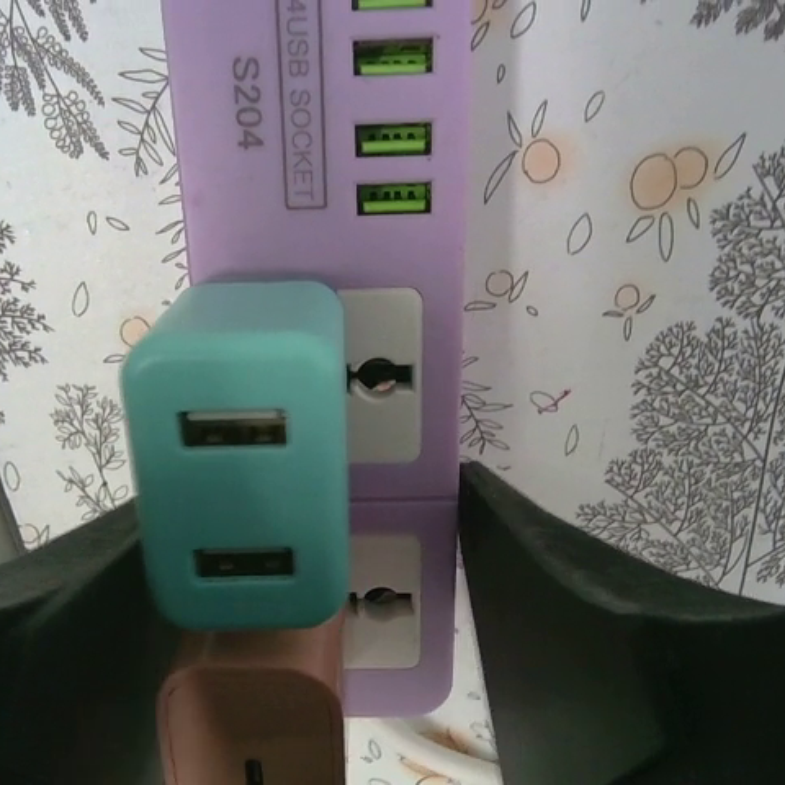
The gap between the jaw tips and the pinkish plug @ x=259, y=712 is about 65 millimeters.
Centering the tool tip on the teal plug @ x=244, y=460 calls for a sideways translation of 9 millimeters to the left.
In the left-right direction, the purple socket strip @ x=314, y=246 is displaced from the claw by 3 millimeters to the left.
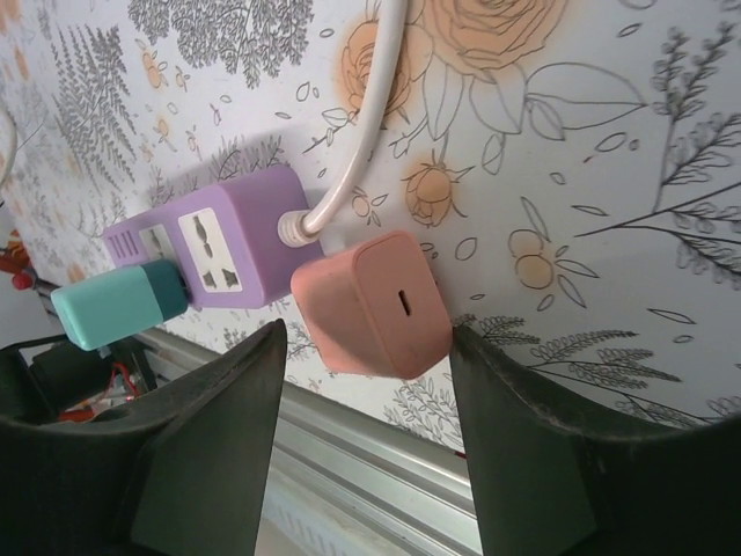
The gap between the jaw tips and the pink plug is about 27 millimeters.
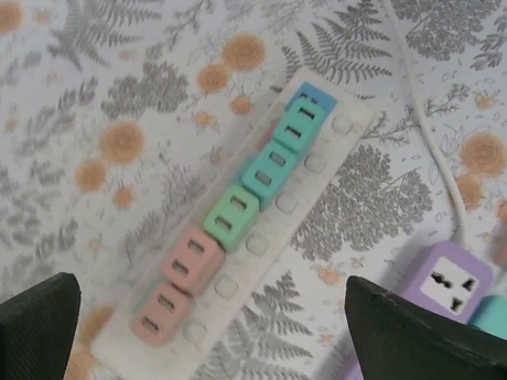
The gap between the jaw tips and the long white socket strip is about 197 millimeters.
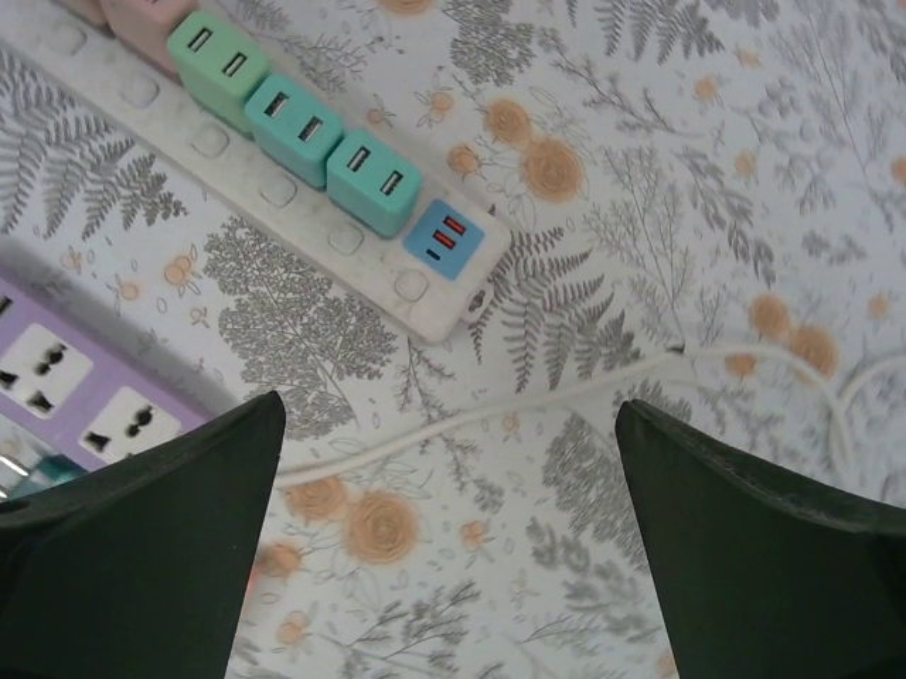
The gap between the jaw tips and the blue plug @ x=442, y=238 is about 168 millimeters.
